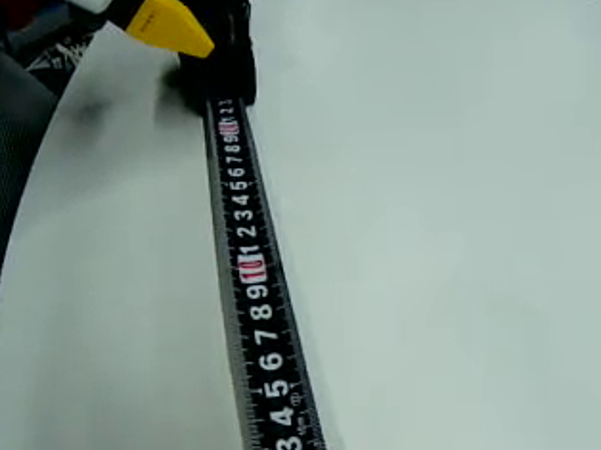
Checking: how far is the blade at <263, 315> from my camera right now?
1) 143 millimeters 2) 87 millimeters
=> 1
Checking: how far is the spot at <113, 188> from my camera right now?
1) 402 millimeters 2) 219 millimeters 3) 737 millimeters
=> 2
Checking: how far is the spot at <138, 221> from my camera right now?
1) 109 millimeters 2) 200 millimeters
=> 2
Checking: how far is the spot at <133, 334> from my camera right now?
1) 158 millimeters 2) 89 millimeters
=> 1
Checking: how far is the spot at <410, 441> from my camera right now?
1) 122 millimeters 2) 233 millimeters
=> 1
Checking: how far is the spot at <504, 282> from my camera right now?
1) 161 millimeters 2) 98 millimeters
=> 1
